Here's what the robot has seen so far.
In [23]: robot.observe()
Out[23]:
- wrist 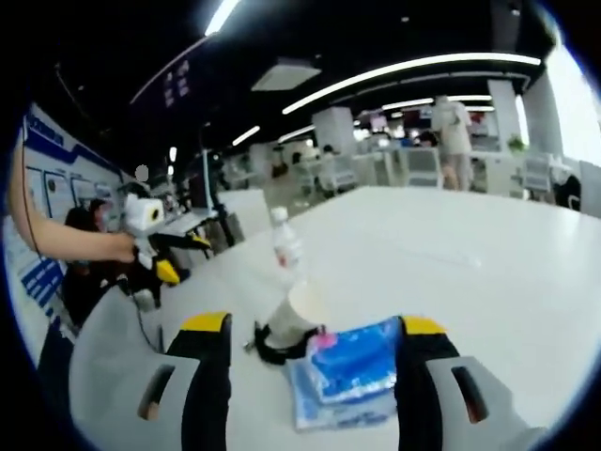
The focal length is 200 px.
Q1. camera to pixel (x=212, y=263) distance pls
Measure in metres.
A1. 0.64

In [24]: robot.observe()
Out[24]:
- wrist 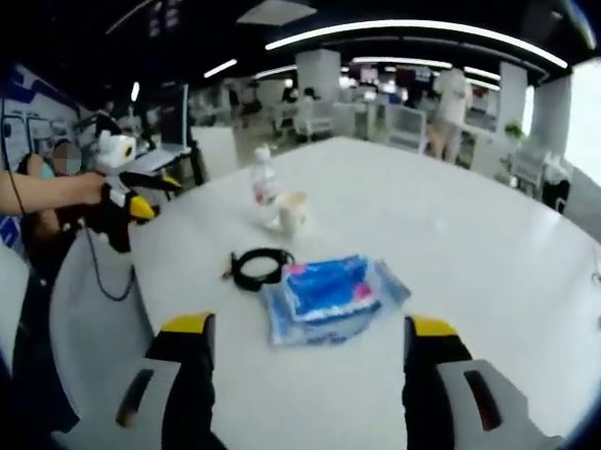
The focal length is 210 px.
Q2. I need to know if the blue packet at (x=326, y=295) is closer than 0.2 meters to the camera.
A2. nope

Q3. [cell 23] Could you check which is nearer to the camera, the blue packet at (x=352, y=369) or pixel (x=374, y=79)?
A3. blue packet at (x=352, y=369)

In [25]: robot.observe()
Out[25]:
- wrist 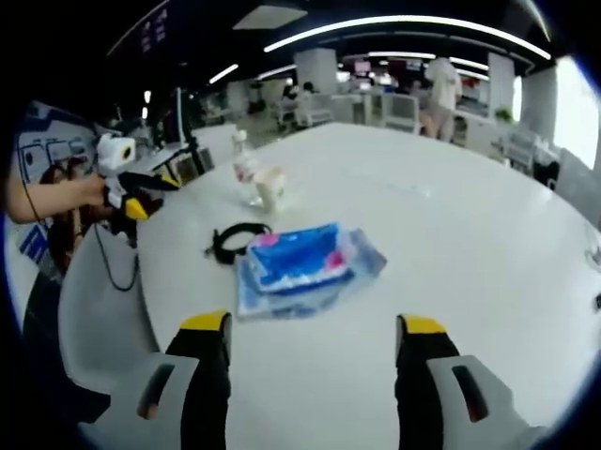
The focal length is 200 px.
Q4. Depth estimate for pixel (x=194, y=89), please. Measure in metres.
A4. 3.39

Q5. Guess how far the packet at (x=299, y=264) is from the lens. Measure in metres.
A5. 0.28

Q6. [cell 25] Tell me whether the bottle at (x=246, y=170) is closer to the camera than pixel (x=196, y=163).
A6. yep

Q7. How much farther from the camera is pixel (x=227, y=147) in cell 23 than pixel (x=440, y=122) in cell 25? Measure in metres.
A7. 2.75

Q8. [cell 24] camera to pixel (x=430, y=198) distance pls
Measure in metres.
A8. 0.56

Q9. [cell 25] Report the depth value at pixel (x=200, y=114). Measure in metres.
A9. 3.85

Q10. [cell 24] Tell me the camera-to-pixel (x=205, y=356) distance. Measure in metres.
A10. 0.07

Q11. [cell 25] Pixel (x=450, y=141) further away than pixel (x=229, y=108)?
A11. nope

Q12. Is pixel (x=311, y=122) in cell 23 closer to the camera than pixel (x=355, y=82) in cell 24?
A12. nope

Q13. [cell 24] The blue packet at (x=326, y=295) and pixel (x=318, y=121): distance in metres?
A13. 3.32

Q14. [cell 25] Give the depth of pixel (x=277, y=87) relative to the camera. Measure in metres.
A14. 4.17

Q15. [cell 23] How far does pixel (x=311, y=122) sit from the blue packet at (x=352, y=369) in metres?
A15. 5.63

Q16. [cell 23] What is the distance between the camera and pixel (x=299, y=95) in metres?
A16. 4.03

